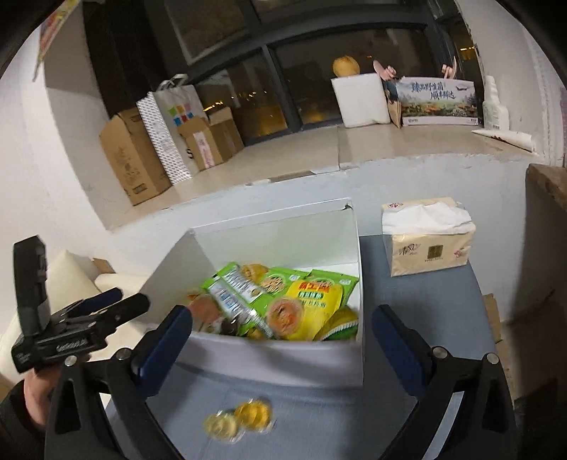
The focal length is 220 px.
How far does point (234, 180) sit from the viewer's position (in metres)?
0.49

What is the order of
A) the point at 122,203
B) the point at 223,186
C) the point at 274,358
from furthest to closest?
the point at 122,203 > the point at 223,186 > the point at 274,358

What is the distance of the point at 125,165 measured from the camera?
69.4cm

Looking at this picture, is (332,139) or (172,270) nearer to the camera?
(172,270)

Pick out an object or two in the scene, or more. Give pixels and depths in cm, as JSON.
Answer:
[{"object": "pink jelly cup", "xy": [203, 309], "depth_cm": 32.2}, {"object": "tissue pack", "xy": [429, 241], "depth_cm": 23.7}, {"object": "white open box", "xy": [269, 364], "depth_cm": 17.3}, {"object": "orange-pink jelly cup", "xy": [285, 314], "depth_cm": 26.4}]

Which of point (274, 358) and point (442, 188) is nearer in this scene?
point (274, 358)

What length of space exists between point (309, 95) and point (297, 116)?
11.3cm

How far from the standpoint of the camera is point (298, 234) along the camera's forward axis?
12.98 inches

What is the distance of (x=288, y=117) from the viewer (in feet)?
2.63

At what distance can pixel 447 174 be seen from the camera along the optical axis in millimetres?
306

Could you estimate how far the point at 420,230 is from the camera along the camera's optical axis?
0.777 feet

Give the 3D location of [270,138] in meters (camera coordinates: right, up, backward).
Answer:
(-0.041, 0.465, -0.876)

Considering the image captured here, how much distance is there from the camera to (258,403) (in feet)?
0.67

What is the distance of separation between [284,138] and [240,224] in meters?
0.61

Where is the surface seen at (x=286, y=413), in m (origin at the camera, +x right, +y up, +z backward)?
(0.008, -0.189, -0.191)

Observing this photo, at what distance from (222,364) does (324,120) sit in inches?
35.76

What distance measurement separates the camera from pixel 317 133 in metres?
0.69

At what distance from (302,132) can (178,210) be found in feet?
1.91
